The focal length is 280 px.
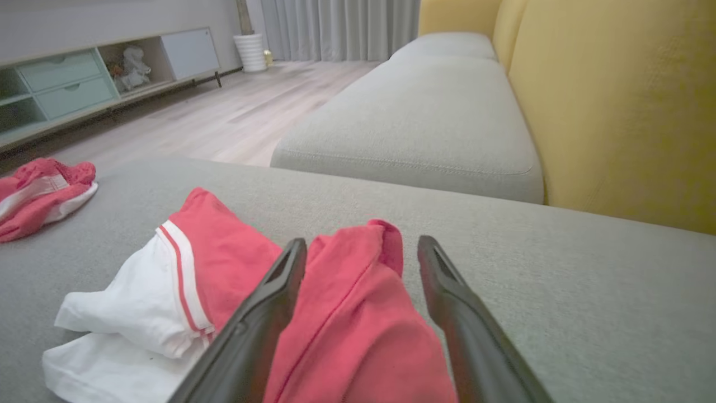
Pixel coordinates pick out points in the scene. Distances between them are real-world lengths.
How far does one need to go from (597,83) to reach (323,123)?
49.7 cm

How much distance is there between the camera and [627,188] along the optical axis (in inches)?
14.80

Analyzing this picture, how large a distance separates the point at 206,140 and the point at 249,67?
2.10 m

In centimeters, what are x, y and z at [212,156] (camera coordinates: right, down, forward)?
(-74.5, -34.3, 138.8)

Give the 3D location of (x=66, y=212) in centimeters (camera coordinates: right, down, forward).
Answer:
(-38.4, -1.4, 34.4)

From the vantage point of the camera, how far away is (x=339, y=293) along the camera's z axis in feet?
0.40

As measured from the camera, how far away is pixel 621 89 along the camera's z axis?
1.140 feet

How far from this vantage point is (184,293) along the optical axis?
0.641 ft

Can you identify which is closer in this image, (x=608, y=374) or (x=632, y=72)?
(x=608, y=374)

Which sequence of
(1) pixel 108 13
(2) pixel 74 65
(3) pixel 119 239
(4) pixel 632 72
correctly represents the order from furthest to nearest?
(1) pixel 108 13
(2) pixel 74 65
(4) pixel 632 72
(3) pixel 119 239

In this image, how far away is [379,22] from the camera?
10.529 ft

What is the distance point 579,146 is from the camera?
1.424 ft

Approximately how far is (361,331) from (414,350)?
0.096 feet

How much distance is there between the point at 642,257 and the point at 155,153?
74.19 inches

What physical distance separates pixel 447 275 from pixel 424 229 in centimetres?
20.4

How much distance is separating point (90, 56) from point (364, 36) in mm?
2758

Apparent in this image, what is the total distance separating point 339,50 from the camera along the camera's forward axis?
3521mm

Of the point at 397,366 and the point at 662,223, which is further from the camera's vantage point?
the point at 662,223

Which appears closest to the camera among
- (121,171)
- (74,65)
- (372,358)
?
(372,358)

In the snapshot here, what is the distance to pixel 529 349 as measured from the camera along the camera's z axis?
0.18 metres

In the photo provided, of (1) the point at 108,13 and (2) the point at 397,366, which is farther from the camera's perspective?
(1) the point at 108,13

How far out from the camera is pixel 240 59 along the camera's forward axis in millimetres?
3207

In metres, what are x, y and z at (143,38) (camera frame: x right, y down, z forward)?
(-1.611, -1.388, 1.970)
